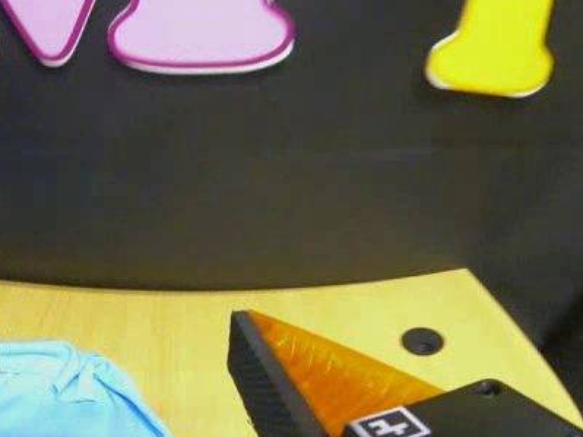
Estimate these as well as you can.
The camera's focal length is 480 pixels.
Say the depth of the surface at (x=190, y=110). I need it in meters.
0.376 m
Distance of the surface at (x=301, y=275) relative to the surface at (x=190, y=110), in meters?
0.289 m
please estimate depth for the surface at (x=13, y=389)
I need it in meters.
0.370 m
